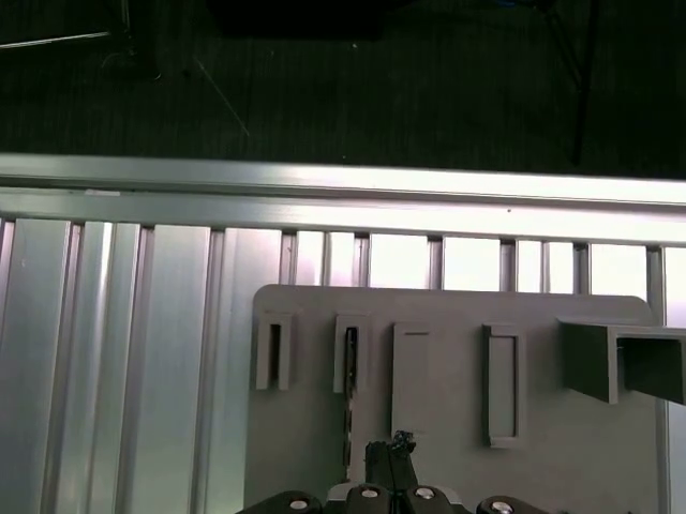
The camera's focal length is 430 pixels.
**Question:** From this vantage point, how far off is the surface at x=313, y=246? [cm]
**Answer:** Around 23.0 centimetres.

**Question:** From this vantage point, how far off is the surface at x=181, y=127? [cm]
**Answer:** Around 106.1 centimetres.

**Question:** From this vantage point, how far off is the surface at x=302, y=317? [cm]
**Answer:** Around 21.9 centimetres.

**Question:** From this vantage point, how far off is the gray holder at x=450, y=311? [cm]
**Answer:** Around 21.9 centimetres.

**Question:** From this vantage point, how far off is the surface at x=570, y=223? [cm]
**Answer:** Around 23.0 centimetres.

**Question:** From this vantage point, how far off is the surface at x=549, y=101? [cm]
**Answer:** Around 105.9 centimetres.

